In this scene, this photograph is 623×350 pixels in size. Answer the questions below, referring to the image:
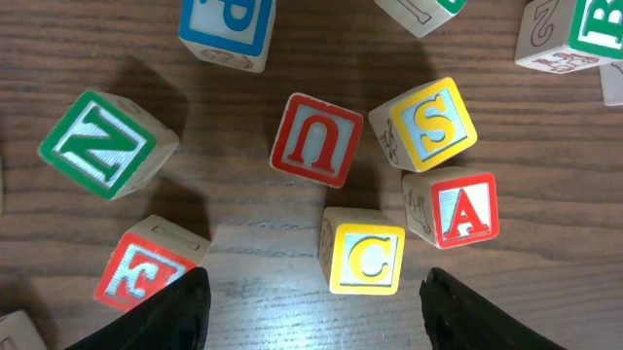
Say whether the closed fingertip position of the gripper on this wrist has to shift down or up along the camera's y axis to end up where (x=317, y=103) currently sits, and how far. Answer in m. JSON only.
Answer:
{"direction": "up", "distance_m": 0.061}

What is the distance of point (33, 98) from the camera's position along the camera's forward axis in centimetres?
13.3

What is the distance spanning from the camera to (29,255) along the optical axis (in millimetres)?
140

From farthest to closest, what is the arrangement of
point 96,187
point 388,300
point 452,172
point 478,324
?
1. point 388,300
2. point 452,172
3. point 96,187
4. point 478,324

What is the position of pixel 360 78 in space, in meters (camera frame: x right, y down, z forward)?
(0.022, -0.046, 0.151)

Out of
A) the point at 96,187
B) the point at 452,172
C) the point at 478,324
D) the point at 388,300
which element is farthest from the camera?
the point at 388,300

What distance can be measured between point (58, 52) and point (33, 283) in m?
0.103

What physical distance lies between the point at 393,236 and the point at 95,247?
0.437 ft

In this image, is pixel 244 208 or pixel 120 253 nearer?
pixel 120 253

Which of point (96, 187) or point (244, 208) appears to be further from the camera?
point (244, 208)

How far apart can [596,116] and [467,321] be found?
17.0 centimetres

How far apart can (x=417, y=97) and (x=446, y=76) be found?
0.145 feet

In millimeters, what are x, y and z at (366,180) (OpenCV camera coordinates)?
(26, 3, 157)

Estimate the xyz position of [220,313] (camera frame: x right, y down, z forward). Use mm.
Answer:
(-46, 68, 155)

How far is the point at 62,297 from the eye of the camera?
14.4 centimetres

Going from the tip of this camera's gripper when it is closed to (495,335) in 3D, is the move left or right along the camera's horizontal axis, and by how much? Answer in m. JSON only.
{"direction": "right", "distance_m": 0.036}

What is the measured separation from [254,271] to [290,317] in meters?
0.031

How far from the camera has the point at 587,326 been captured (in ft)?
0.611

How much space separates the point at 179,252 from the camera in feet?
0.399

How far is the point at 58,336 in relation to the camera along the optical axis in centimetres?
14.6

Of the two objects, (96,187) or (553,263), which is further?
(553,263)

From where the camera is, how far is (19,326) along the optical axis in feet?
0.449

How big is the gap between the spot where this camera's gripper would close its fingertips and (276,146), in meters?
0.053

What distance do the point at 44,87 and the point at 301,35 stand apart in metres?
0.113

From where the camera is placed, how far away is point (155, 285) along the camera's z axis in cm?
11.9

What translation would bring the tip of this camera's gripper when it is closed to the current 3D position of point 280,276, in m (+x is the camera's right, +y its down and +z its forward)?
(-0.016, 0.017, 0.062)

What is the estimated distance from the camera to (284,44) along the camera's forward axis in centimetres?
14.4
